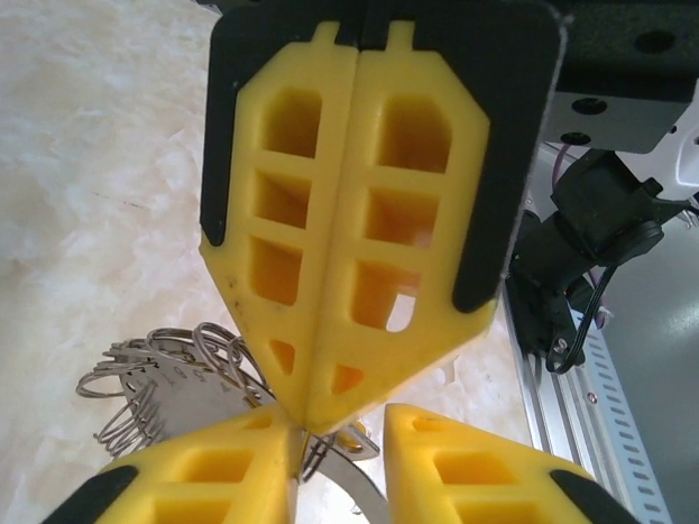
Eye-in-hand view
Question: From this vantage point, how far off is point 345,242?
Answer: I'd say 67 mm.

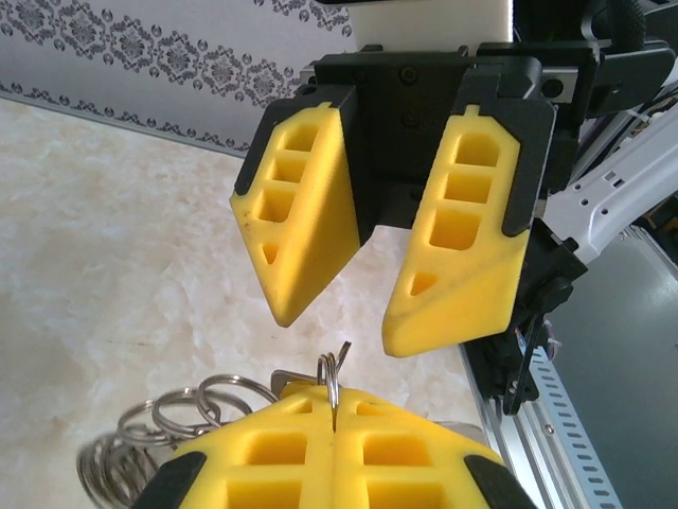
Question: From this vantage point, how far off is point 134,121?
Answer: I'd say 629 mm.

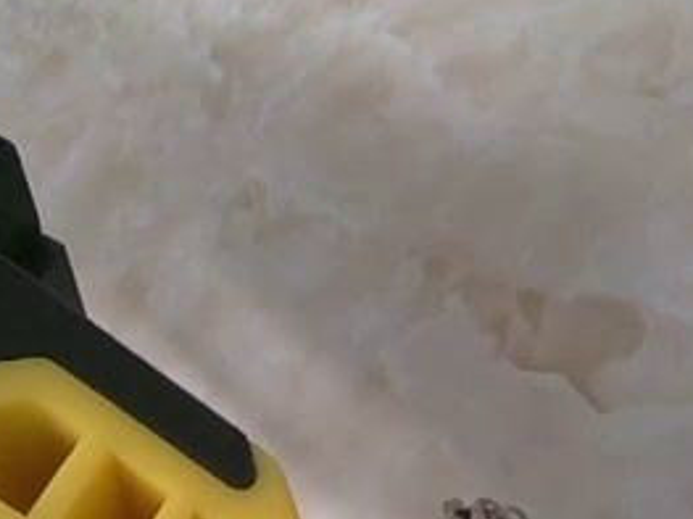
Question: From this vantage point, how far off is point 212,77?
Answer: I'd say 427 mm.

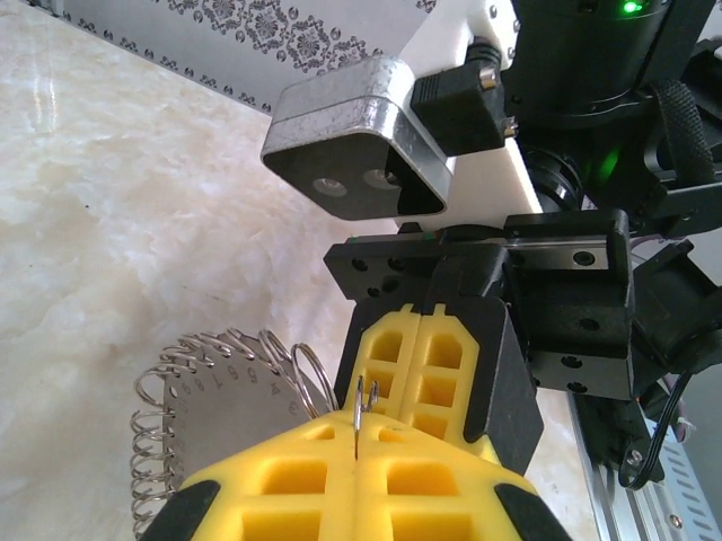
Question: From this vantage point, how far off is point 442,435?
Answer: I'd say 110 mm.

